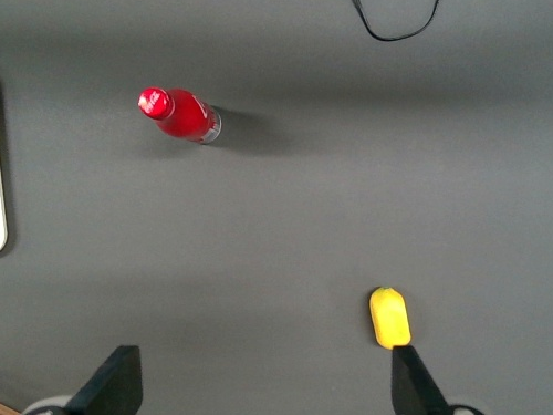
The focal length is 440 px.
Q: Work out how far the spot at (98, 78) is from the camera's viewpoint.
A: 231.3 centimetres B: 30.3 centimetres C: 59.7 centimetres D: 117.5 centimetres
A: C
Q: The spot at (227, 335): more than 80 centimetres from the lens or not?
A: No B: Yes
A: A
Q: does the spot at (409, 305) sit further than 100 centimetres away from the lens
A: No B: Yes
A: A
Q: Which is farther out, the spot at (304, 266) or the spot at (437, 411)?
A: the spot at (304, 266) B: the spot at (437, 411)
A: A
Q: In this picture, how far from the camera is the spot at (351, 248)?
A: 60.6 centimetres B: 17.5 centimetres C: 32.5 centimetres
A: A
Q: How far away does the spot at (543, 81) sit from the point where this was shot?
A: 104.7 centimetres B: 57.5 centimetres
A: B
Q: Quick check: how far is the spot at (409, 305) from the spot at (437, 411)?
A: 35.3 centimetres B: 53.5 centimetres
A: B
